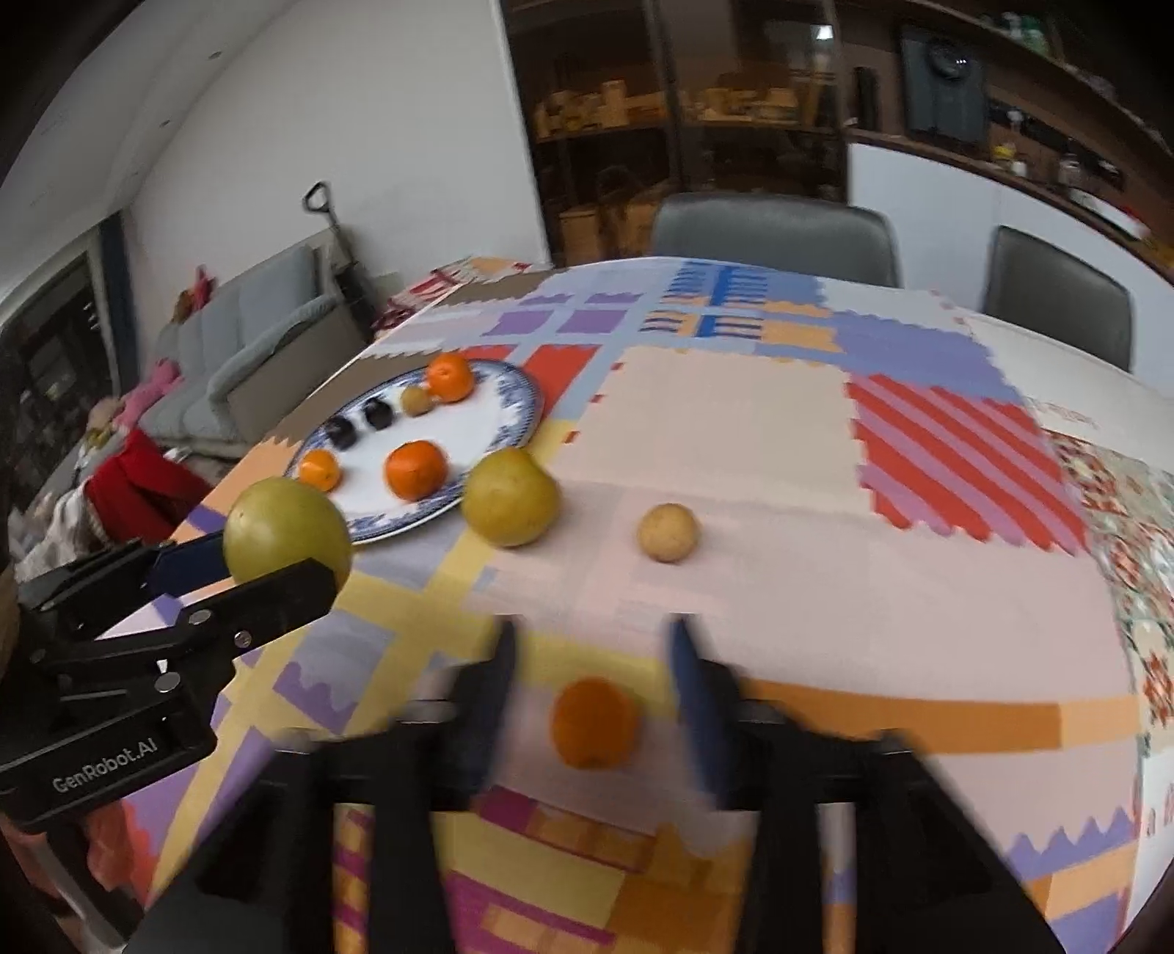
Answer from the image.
**How broad is the small tan fruit at (670, 531)?
[a] 2.8 centimetres
[b] 24.2 centimetres
[c] 11.8 centimetres
[d] 5.7 centimetres**
a

**Range to the orange at (413, 468)?
[a] 24.8 centimetres
[b] 41.1 centimetres**
a

**For my lab report, what is the width of the large yellow-green fruit at (511, 501)?
[a] 4.6 centimetres
[b] 9.0 centimetres**
a

**What's the distance to the small tan fruit at (670, 531) from the camera position?
[a] 11.3 centimetres
[b] 20.1 centimetres**
b

**Please report the distance between the lens and the blue-patterned plate.
[a] 22.7 centimetres
[b] 31.9 centimetres**
b

